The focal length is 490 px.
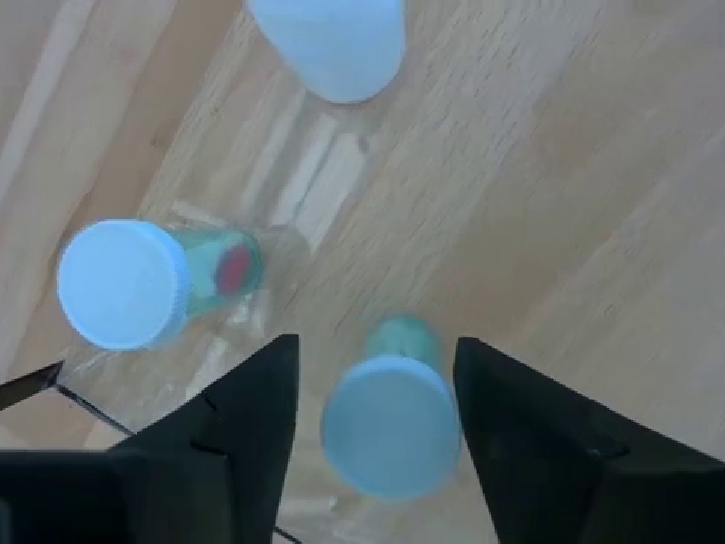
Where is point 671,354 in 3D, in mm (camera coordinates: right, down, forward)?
(90, 24, 147)

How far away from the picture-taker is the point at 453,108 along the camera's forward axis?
0.15m

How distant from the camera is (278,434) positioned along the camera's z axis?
8.0 cm

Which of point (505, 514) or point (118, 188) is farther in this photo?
point (118, 188)

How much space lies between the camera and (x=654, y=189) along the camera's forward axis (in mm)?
143

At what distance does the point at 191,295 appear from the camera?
3.91 inches

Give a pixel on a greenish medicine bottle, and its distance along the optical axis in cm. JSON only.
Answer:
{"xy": [390, 423], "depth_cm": 9.2}

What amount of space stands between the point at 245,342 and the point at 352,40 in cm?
9.8

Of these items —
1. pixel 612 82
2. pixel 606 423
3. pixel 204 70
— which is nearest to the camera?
pixel 606 423

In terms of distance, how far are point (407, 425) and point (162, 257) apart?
5.8 centimetres

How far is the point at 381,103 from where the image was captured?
14.7 centimetres

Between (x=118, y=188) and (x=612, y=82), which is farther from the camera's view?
(x=118, y=188)

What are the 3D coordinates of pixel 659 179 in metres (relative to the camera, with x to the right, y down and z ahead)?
(0.084, -0.026, 0.143)

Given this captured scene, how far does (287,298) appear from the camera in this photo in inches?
6.14

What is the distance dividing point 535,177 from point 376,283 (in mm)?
56

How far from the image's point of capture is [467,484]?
0.513ft

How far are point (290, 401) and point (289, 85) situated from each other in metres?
0.10

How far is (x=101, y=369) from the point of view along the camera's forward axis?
163 millimetres
